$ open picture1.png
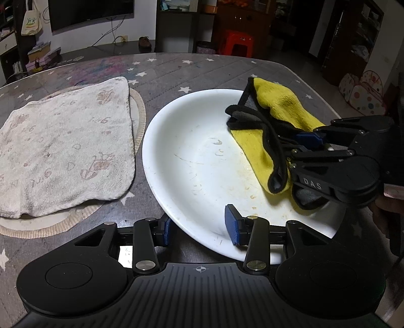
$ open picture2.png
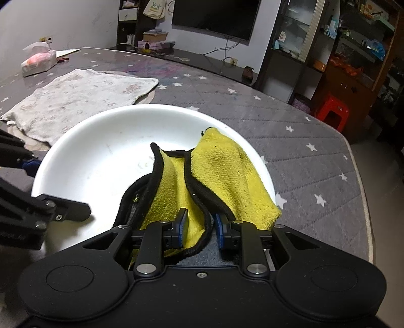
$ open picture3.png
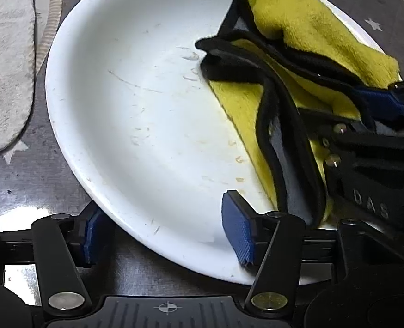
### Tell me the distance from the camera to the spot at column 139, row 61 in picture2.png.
around 48.5 centimetres

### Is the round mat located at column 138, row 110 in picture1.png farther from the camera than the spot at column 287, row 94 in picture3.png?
yes

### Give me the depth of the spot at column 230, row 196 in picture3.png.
around 14.0 centimetres

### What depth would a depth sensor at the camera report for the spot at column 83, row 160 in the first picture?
around 19.5 centimetres

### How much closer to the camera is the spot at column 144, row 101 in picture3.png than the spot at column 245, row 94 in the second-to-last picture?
21.4 centimetres

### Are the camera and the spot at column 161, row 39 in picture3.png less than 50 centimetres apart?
yes

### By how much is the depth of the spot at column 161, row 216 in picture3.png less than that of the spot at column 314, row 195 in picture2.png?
8.5 centimetres

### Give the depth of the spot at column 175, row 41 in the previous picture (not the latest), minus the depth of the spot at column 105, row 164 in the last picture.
192.4 centimetres

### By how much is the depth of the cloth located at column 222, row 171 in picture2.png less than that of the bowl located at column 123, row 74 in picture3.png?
7.1 centimetres

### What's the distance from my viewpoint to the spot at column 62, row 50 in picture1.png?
around 146.8 centimetres

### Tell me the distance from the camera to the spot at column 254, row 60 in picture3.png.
around 18.2 centimetres

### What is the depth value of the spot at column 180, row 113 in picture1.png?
around 21.2 centimetres

